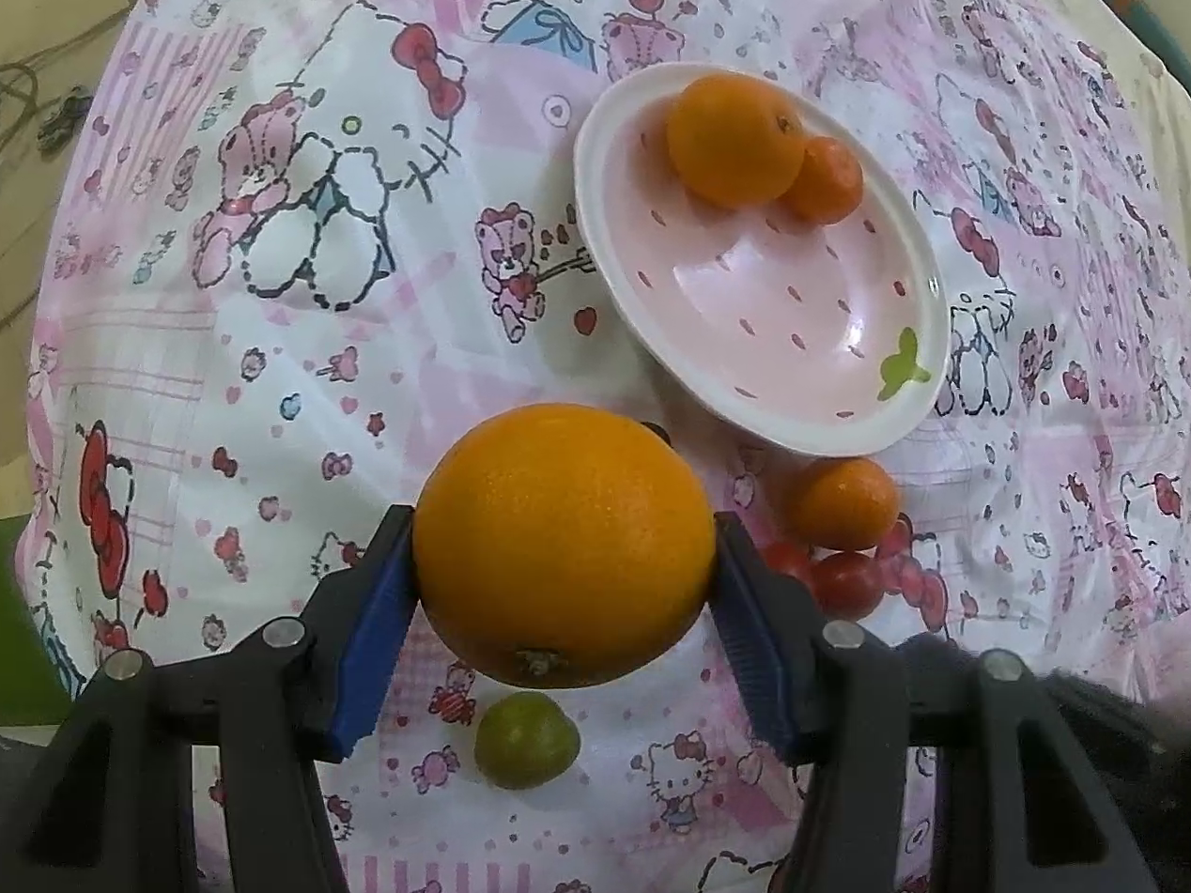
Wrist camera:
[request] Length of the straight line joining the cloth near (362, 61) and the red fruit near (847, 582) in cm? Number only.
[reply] 27.4
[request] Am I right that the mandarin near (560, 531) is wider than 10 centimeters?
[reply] no
